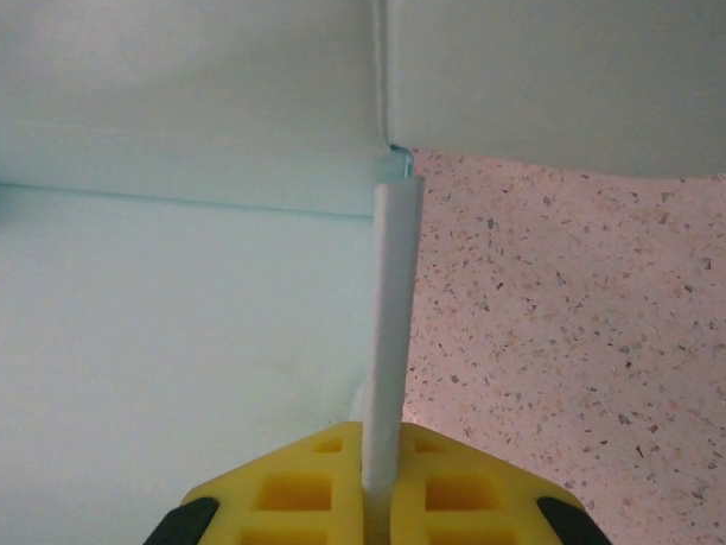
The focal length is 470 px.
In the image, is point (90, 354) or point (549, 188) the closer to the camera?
point (90, 354)

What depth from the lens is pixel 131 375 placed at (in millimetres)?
115

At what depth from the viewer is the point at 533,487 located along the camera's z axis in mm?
66

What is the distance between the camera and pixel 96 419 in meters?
0.116

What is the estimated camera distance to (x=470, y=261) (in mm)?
219

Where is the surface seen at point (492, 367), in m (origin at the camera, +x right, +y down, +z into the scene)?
(0.058, 0.043, 0.207)

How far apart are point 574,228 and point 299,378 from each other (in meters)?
0.140

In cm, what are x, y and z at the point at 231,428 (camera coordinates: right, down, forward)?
(-3.2, 3.8, 11.4)

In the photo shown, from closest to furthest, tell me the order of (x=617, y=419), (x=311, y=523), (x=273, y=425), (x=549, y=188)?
1. (x=311, y=523)
2. (x=273, y=425)
3. (x=617, y=419)
4. (x=549, y=188)

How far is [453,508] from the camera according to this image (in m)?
0.071

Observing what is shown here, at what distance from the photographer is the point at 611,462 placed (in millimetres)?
176

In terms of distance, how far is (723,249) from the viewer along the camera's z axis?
0.163 m

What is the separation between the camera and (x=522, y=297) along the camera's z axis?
203mm

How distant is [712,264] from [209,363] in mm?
173

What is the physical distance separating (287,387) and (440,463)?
0.050 meters

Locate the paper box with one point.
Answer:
(393,305)

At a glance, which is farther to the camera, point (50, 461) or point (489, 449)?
point (489, 449)

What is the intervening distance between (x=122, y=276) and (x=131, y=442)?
0.137 feet
